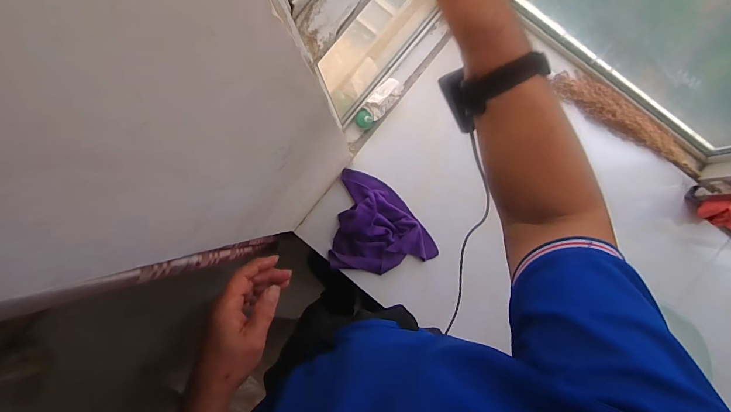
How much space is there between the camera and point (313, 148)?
46.3 cm

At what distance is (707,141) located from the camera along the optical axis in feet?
2.57

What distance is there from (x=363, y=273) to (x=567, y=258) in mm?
579

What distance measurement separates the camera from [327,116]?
41.2cm

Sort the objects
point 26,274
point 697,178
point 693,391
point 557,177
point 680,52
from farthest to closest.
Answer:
point 697,178 > point 680,52 > point 557,177 > point 693,391 > point 26,274

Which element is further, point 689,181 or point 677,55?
point 689,181

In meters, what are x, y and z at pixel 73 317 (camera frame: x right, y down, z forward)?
(-1.448, 0.552, 1.692)

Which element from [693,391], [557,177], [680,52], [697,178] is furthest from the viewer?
[697,178]

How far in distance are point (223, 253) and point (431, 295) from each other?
0.48 m

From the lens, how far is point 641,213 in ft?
2.98

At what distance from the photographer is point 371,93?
0.82 meters

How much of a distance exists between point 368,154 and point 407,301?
0.36 m

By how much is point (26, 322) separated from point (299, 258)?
4.248 feet

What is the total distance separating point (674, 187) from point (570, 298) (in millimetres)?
832

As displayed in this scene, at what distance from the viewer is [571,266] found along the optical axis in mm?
275

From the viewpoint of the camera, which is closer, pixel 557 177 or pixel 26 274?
pixel 26 274

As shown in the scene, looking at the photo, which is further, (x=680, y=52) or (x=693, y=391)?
(x=680, y=52)

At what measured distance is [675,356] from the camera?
0.752 feet

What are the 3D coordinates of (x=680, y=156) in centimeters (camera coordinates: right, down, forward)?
(75.0, -11.8, 81.3)

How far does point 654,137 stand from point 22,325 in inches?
96.27

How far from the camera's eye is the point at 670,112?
31.62 inches

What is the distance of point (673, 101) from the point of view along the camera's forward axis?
0.79 meters

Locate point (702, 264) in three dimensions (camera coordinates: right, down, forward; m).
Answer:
(0.887, 0.153, 0.898)
